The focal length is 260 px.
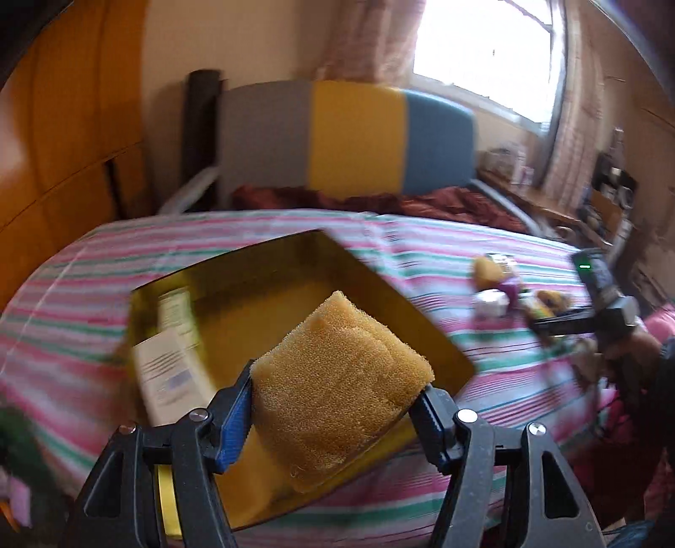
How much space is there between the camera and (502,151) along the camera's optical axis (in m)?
1.05

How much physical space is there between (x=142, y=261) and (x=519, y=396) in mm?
593

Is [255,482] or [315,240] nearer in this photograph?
[255,482]

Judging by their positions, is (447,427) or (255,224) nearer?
(447,427)

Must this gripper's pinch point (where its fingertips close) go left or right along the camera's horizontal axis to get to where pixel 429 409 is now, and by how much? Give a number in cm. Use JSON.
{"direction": "right", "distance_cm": 3.5}

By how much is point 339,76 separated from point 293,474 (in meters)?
1.27

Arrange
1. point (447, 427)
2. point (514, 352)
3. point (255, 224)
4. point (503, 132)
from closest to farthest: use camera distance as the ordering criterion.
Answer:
point (447, 427) < point (514, 352) < point (255, 224) < point (503, 132)

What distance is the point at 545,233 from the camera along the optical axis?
938mm

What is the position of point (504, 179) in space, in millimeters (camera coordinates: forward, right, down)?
(1097, 953, -632)

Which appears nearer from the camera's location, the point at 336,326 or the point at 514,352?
the point at 336,326

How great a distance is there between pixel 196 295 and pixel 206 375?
0.12 meters

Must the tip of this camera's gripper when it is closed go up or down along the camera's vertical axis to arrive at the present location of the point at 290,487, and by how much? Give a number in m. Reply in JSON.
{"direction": "down", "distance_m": 0.115}

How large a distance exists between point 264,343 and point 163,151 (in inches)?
52.19

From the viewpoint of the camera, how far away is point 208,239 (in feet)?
1.38

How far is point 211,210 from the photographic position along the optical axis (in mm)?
949

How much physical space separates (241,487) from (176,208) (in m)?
0.68

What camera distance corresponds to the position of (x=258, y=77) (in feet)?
2.74

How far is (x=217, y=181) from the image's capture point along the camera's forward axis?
0.90 metres

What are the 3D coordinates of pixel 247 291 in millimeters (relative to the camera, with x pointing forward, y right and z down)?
(323, -110, -3)

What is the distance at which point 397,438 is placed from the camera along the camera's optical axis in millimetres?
194

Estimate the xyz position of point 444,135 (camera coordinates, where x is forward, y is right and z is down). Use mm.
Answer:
(875, 478, -674)

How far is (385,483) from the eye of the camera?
0.16 meters

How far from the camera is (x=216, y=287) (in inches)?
12.37

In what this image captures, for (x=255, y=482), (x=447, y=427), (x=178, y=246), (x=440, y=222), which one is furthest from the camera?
(x=440, y=222)

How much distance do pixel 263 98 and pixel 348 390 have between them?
1070 mm

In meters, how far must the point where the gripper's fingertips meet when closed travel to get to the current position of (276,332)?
0.16

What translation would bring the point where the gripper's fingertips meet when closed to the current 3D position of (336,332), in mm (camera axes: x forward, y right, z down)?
(-29, 2, -20)
